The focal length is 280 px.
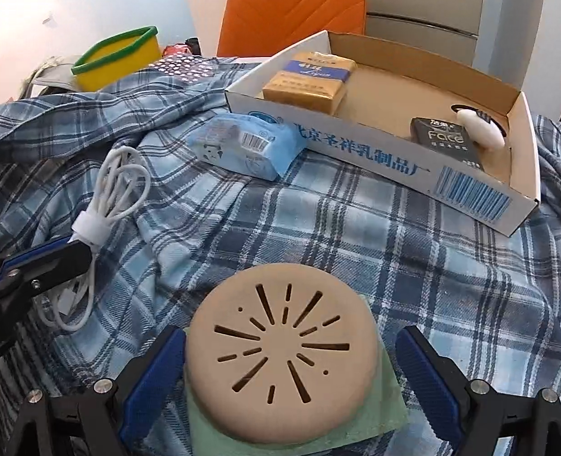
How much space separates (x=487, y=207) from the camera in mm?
137

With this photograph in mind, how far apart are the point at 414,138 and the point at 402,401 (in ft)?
0.58

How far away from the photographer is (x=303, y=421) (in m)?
0.08

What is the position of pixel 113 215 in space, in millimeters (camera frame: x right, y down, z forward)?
(-100, -9, 145)

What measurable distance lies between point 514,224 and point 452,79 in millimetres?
190

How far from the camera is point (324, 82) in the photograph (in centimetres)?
18.7

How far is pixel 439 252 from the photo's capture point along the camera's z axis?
12.7 centimetres

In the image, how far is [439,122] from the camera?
7.10 inches

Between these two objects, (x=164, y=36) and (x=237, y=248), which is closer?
(x=237, y=248)

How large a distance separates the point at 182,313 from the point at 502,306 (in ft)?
0.57

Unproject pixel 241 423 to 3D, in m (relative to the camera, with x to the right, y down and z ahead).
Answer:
(-0.015, 0.070, 0.082)

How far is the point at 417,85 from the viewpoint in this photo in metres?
0.25

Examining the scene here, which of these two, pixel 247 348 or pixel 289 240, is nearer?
pixel 247 348

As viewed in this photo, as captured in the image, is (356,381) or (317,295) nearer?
(356,381)

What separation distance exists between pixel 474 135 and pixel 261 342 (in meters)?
0.22

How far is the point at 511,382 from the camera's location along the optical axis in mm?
89

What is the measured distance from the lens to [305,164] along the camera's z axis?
0.20m

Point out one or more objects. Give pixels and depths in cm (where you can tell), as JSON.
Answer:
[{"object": "cable", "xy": [110, 198]}, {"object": "open cardboard box", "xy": [464, 189], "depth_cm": 14.2}, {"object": "round beige squishy bun", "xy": [283, 347], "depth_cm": 10.2}, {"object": "green cloth", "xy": [387, 416], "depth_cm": 9.1}, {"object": "blue wipes packet", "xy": [246, 144], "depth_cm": 17.6}]
